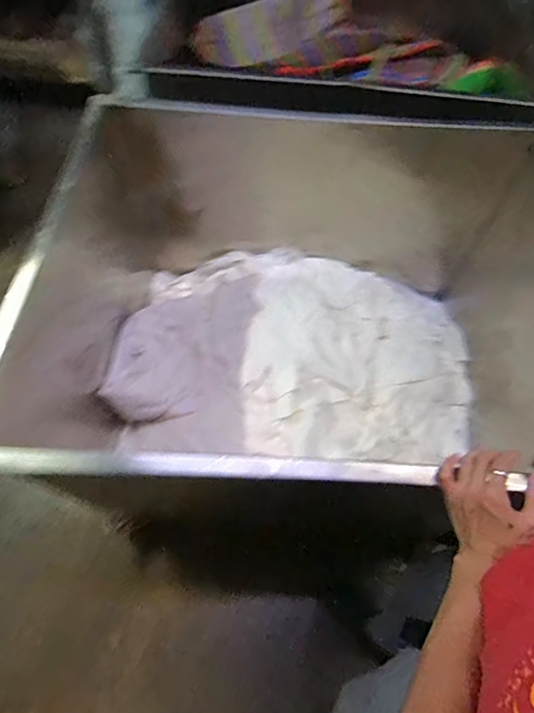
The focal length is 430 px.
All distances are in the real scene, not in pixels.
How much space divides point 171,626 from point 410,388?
3.330 ft

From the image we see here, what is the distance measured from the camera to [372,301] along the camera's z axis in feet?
4.12

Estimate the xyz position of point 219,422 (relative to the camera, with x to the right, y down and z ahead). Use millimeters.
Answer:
(-112, 156, 1019)

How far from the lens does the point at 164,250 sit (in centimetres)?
133.1

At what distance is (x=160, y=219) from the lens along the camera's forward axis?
4.222ft

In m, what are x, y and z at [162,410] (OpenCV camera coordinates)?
(-0.240, 0.124, 0.984)

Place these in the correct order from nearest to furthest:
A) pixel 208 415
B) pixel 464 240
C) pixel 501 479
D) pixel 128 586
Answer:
pixel 501 479 → pixel 208 415 → pixel 464 240 → pixel 128 586

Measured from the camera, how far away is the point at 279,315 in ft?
3.59

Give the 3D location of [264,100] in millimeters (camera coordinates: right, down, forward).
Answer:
(-7, -651, 1092)

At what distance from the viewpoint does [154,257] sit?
1322mm

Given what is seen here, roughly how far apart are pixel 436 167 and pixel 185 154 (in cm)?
66.7

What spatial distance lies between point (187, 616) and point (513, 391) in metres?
1.16

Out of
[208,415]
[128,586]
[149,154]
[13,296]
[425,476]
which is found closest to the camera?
[425,476]

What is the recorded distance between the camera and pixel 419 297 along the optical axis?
1360mm

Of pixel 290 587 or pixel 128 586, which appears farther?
pixel 128 586

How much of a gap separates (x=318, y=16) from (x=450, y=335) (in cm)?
103.9

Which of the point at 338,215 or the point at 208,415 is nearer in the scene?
the point at 208,415

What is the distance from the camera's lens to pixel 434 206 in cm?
120.9

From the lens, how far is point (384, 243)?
1361mm

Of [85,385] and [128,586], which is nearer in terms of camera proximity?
[85,385]

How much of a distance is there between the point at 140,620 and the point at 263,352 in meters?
0.97

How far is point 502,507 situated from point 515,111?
0.92 meters

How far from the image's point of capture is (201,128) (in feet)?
3.71
